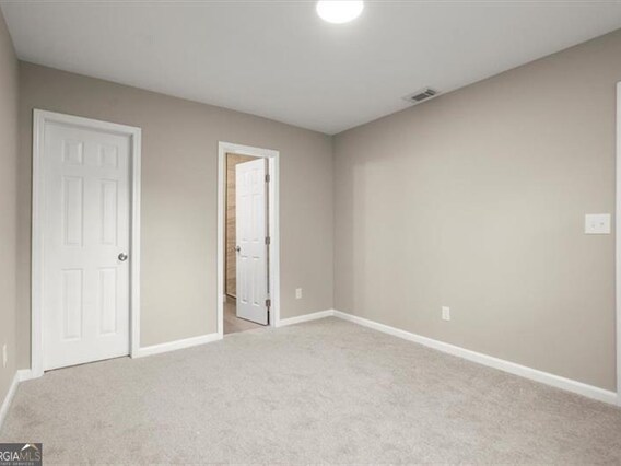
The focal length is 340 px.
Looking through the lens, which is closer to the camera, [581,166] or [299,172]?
[581,166]

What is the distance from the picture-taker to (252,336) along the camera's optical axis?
12.3 ft

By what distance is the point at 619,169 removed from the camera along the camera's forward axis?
6.98ft

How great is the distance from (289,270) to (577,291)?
2896mm

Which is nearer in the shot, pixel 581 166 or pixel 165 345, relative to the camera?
pixel 581 166

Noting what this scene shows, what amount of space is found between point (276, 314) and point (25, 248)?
2.44m

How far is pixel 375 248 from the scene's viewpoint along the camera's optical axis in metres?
4.00

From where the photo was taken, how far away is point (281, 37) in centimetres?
235

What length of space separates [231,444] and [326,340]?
5.96ft

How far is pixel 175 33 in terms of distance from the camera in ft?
7.60

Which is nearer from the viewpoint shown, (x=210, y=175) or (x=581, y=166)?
(x=581, y=166)

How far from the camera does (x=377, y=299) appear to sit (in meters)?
3.96

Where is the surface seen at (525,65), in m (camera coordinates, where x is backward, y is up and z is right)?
(-2.61, 1.33, 1.71)

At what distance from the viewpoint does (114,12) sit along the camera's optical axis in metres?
2.12

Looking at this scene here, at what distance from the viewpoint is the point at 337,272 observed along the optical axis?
4.57 meters

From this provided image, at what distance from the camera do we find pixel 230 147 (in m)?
3.76

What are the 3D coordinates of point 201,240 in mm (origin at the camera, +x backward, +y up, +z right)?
(-3558, -73, -1130)

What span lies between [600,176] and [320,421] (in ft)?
8.11

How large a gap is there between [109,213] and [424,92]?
10.2 feet

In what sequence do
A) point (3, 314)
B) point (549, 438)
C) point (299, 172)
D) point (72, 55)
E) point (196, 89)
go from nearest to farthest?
point (549, 438)
point (3, 314)
point (72, 55)
point (196, 89)
point (299, 172)

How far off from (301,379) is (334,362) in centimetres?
43

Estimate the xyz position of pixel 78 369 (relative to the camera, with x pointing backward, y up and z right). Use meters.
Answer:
(-2.88, -1.13, -1.93)

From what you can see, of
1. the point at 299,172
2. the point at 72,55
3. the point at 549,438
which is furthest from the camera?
the point at 299,172
